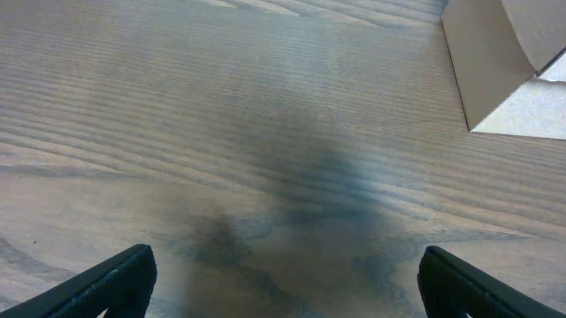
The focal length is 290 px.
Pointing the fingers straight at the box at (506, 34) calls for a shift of 14 cm right and 6 cm up.
